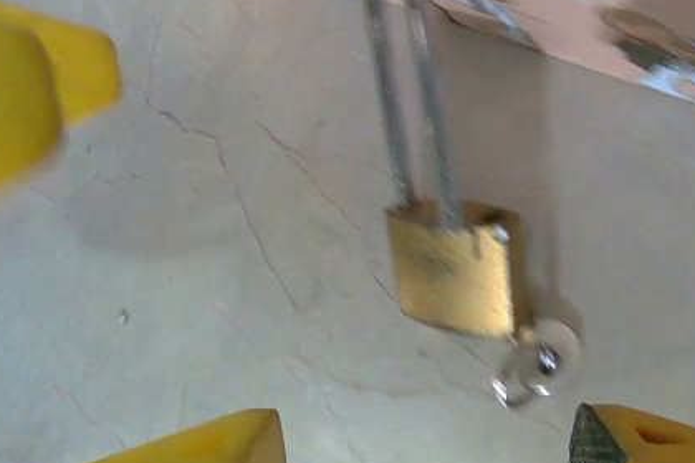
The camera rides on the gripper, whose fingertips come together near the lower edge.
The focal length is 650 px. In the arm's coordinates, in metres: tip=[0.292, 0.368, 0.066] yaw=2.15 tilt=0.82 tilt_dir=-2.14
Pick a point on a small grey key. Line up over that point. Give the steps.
Small grey key: pixel (535, 362)
Where the gripper would land: (526, 422)
Error right in the picture ≈ 0.002 m
Error up in the picture ≈ 0.012 m
Picture right, in the arm's axes = (cos(yaw), sin(yaw)) = (cos(2.15), sin(2.15)) = (-0.547, 0.837)
Picture up, in the arm's axes = (-sin(yaw), cos(yaw)) = (-0.837, -0.547)
Move = error right · picture right + error up · picture up = 0.002 · (-0.547, 0.837) + 0.012 · (-0.837, -0.547) = (-0.011, -0.005) m
Goal = tip + move = (0.292, 0.368) + (-0.011, -0.005) = (0.281, 0.363) m
Distance to move = √((-0.011)² + (-0.005)²) = 0.012 m
Lined up before the move (within 0.02 m)? 0.012 < 0.02, so yes
